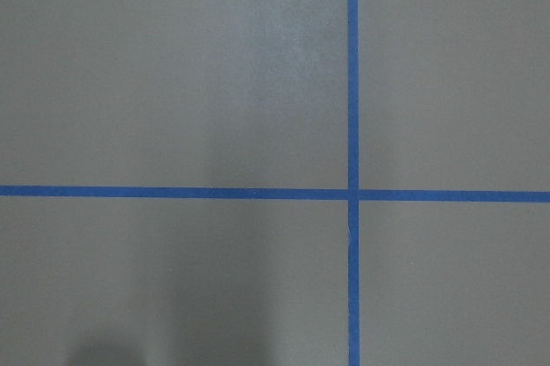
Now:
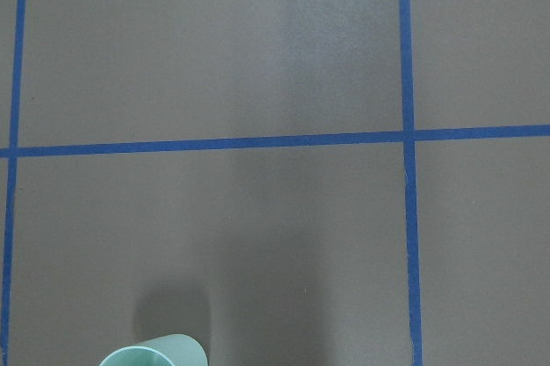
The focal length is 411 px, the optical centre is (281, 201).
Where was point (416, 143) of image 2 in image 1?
[360, 202]
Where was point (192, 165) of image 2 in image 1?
[134, 214]
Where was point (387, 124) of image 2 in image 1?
[333, 182]
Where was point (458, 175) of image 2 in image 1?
[399, 235]
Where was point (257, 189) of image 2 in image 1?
[201, 242]
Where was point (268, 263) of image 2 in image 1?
[209, 318]
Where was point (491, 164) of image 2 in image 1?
[431, 226]
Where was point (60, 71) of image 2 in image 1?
out of view
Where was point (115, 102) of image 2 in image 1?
[54, 143]
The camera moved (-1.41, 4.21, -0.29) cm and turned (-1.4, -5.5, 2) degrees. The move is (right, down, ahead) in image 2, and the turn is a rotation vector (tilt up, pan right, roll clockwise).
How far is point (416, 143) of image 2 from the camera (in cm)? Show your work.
In image 1: (360, 202)
Lens distortion: small
Corrected for the turn = (360, 202) rotated by (1.4, 5.5, -2) degrees = (402, 188)
Parallax in y = 188 − 143 = 45 px
Pixels from centre = 188 − 201 = -13 px
Depth = (focal length × move down − pixels from centre × move ahead) ÷ parallax = (411 × 4.21 − (-13) × (-0.29)) ÷ 45 = (1730.31 − 3.77) ÷ 45 = 1726.54 ÷ 45 = 38.4 cm
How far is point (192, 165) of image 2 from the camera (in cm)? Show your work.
In image 1: (134, 214)
Lens distortion: small
Corrected for the turn = (134, 214) rotated by (1.4, 5.5, -2) degrees = (178, 208)
Parallax in y = 208 − 165 = 43 px
Pixels from centre = 208 − 201 = 7 px
Depth = (focal length × move down − pixels from centre × move ahead) ÷ parallax = (411 × 4.21 − 7 × (-0.29)) ÷ 43 = (1730.31 − (-2.03)) ÷ 43 = 1732.34 ÷ 43 = 40.3 cm
